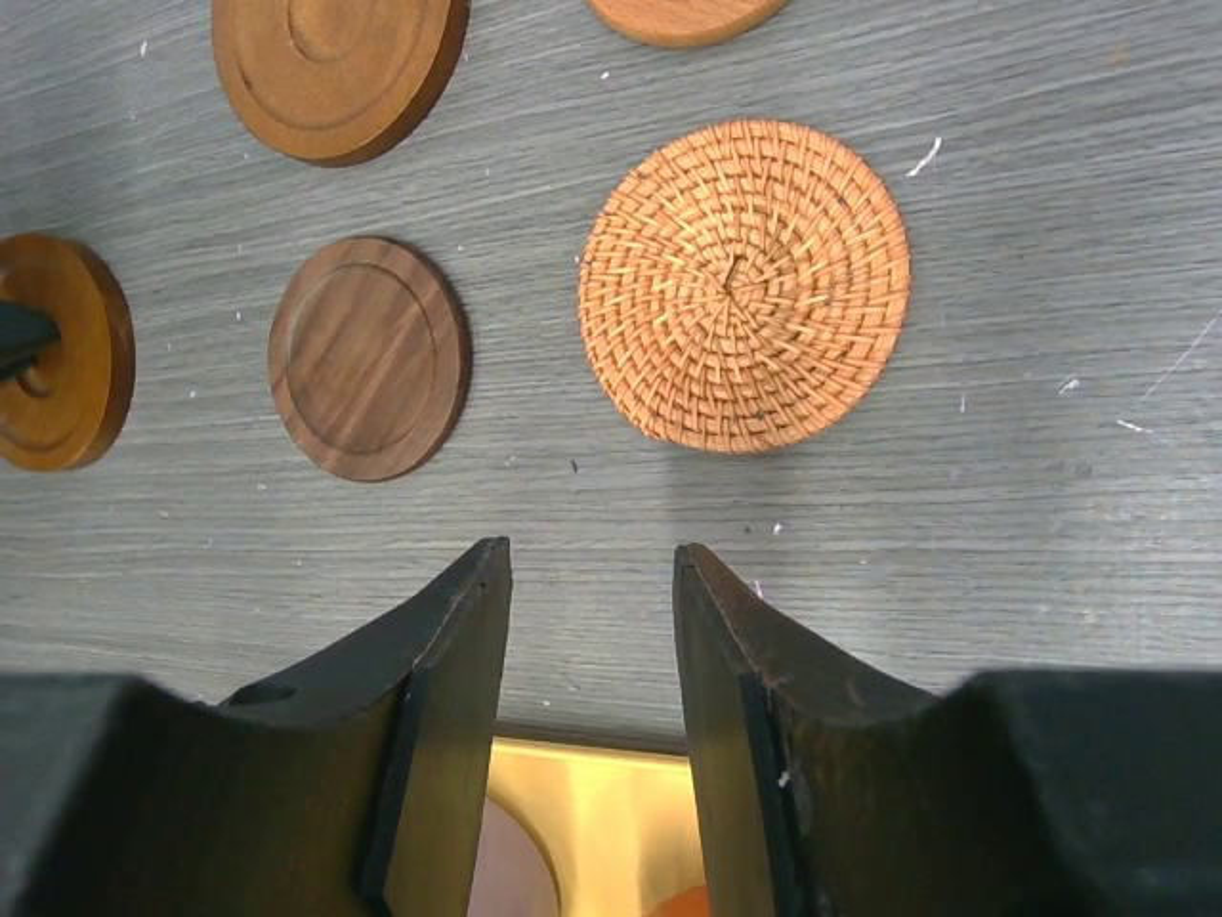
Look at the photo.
Q: Planning a pinch grasp: is the woven orange-brown coaster at pixel <745, 266> narrower than the 7 inches finger gap? (yes/no)
A: Yes.
Q: Who is nearer to the camera, the dark walnut coaster at pixel <371, 344> or the woven orange-brown coaster at pixel <745, 266>?
A: Pretty sure it's the woven orange-brown coaster.
